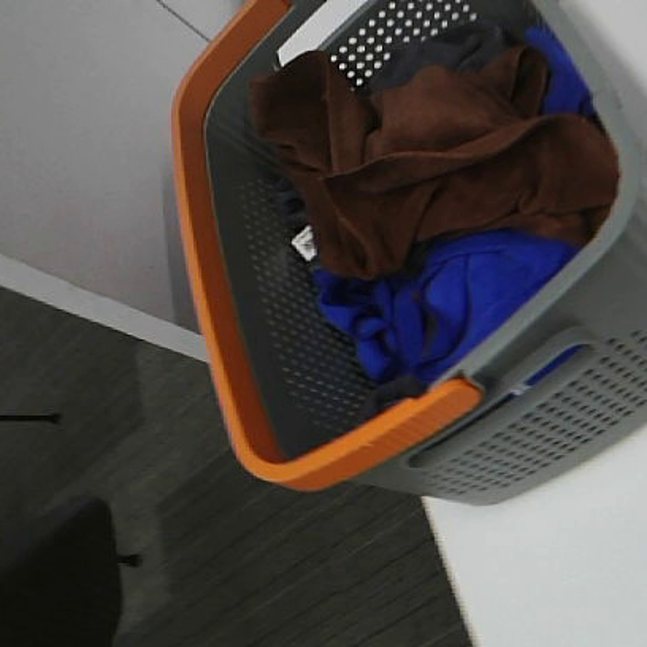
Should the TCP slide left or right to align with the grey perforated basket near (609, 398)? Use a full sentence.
The lateral correction needed for the grey perforated basket near (609, 398) is to the right.
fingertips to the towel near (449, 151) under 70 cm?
yes
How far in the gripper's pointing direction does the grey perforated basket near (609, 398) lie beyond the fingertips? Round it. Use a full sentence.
Only counting the approach direction, the grey perforated basket near (609, 398) is forward of the fingertip plane by 0.30 m.
